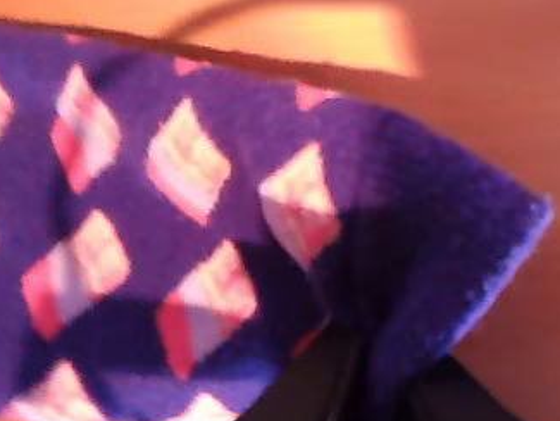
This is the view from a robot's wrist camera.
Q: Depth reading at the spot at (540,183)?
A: 13.1cm.
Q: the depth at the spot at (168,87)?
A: 15.2cm.
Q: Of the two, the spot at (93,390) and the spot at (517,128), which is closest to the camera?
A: The spot at (517,128).
